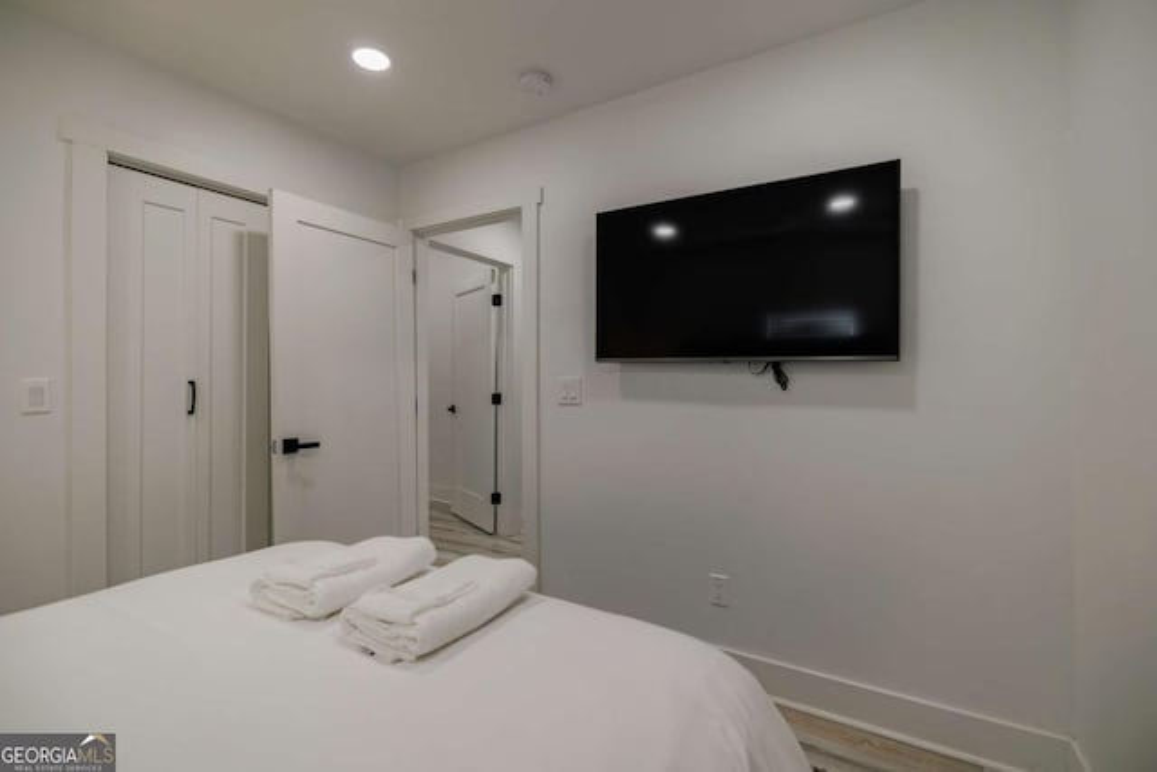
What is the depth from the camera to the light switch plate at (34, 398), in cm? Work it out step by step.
Edge pixels: (36, 377), (36, 415)
Real span across the line of sight ≈ 13.4 cm
Span in pixels = 415 − 377 = 38 px
Focal length ≈ 500 px
Depth = focal length × real span ÷ span in pixels = 500 × 13.4 ÷ 38 = 176.3 cm
